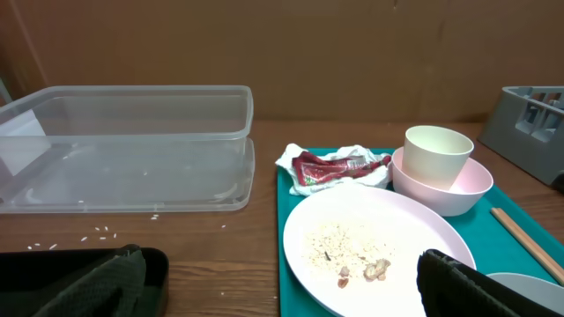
The cardboard wall seen at 353,44 and pixel 545,51: distance (cm)?
Answer: 38.8
Pixel 265,31 and pixel 7,142: distance (cm)?
Answer: 40.5
Pixel 1,194 and pixel 538,248: distance (cm)?
Answer: 62.7
